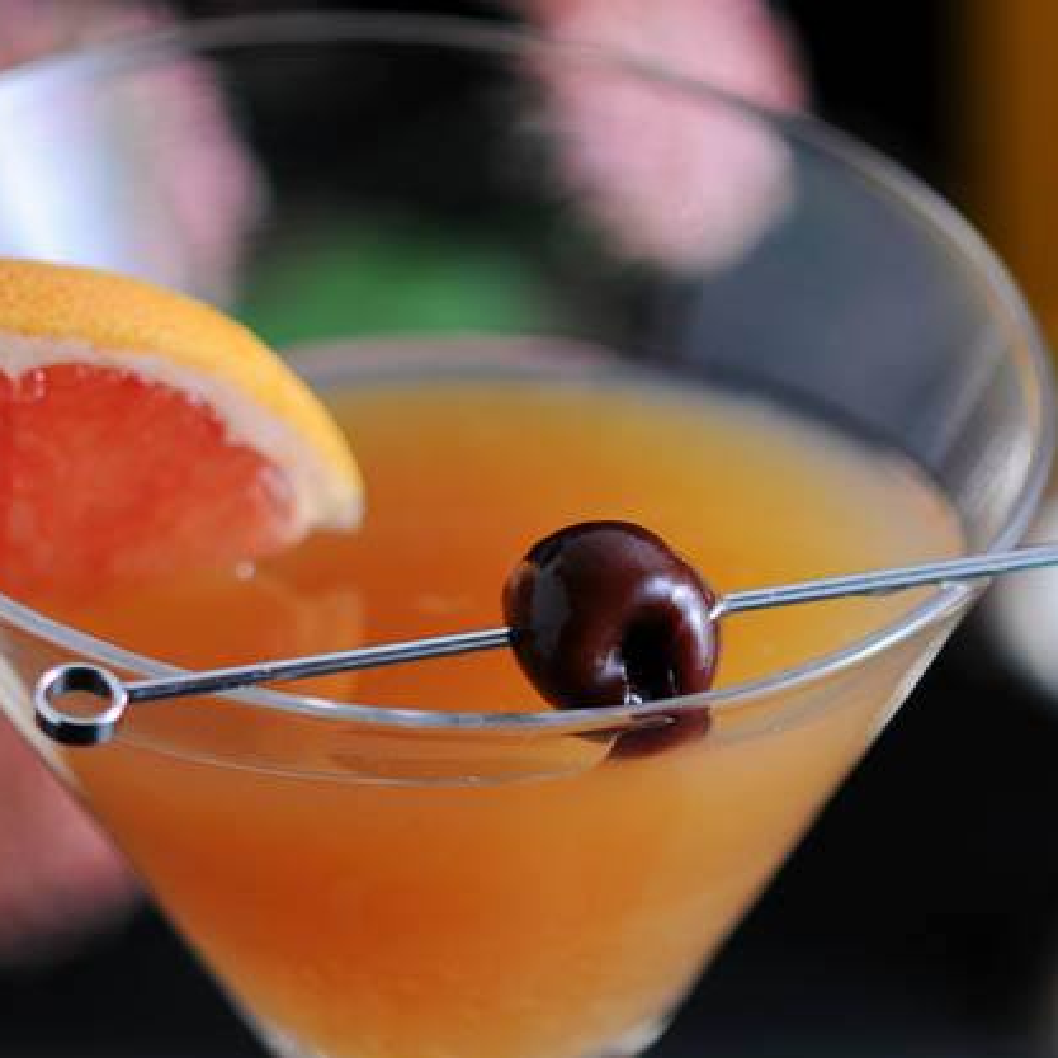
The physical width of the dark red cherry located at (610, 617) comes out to 1.9 cm.
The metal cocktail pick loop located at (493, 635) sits 40.3 cm from the camera.
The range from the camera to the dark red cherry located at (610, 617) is 39.4 cm.
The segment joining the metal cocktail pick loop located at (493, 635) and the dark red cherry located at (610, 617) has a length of 1.4 cm.
